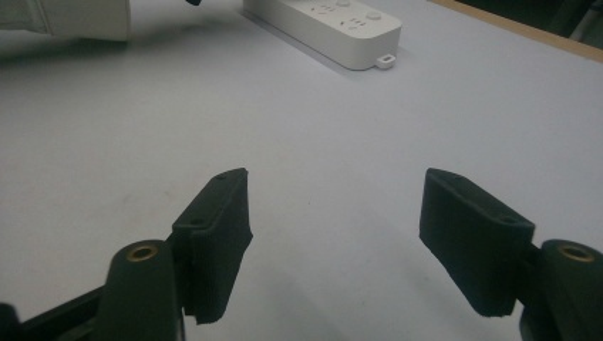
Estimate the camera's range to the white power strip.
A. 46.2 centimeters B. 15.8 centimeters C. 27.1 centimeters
C
